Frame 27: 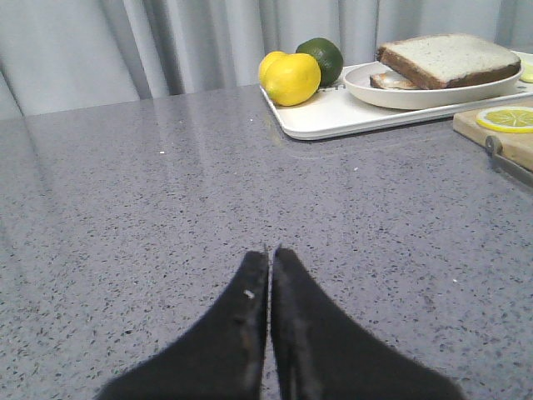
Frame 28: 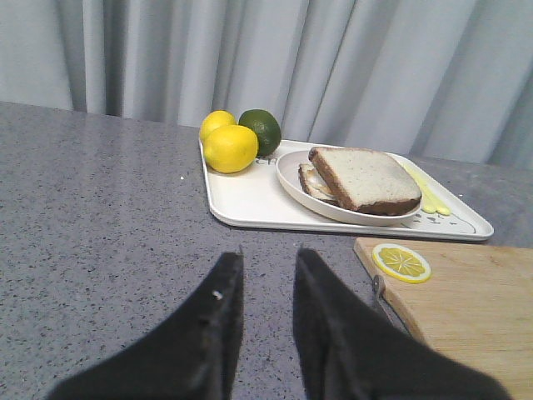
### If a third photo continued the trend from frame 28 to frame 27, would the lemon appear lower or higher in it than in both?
higher

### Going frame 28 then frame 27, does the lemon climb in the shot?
yes

